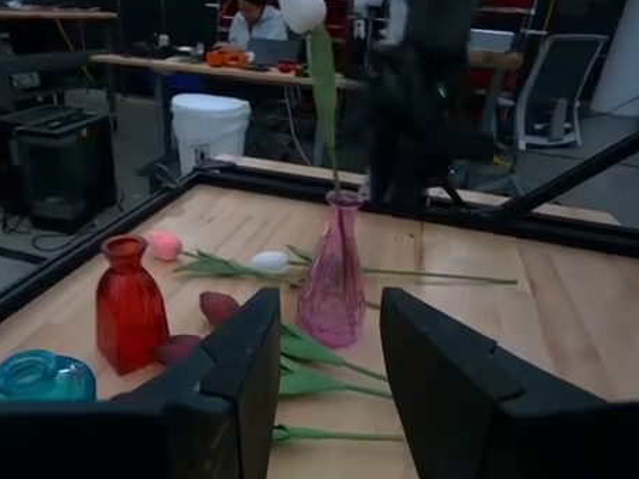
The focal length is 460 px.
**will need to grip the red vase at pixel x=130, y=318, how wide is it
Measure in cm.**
5.4cm

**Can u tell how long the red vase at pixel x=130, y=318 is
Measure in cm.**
11.7cm

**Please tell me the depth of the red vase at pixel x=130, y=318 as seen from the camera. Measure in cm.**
38.8cm

